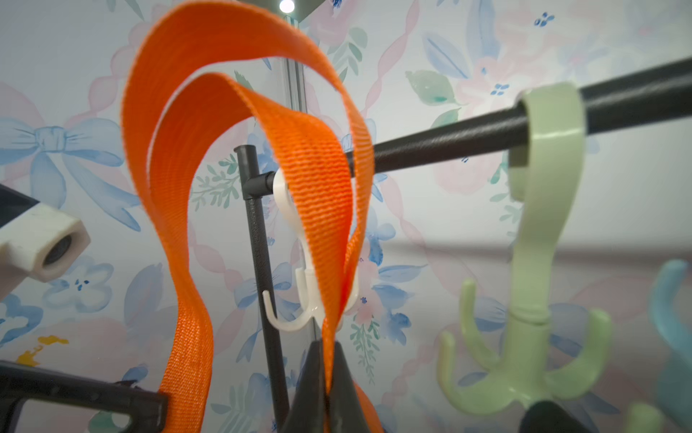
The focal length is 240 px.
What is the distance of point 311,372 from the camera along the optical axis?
7.5 cm

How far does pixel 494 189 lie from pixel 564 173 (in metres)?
0.297

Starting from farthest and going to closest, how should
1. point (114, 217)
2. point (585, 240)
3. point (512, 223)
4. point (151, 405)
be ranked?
1. point (114, 217)
2. point (512, 223)
3. point (585, 240)
4. point (151, 405)

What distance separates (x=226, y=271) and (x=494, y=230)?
18.06 inches

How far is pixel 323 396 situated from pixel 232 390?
0.524 meters

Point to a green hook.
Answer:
(532, 262)

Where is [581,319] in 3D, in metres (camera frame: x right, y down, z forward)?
(0.303, 0.115, 0.291)

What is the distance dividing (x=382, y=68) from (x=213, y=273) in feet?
1.530

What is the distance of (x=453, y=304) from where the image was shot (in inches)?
15.59

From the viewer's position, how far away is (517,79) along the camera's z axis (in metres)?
0.310

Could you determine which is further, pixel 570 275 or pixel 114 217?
pixel 114 217

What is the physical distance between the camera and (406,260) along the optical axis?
1.466ft

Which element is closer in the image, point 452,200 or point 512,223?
point 512,223

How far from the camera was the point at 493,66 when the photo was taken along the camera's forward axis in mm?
326

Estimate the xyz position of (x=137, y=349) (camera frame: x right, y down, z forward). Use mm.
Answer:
(-294, 188, 369)

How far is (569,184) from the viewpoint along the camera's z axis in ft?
0.278

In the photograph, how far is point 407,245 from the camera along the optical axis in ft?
1.451

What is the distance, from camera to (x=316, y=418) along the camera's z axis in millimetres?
60
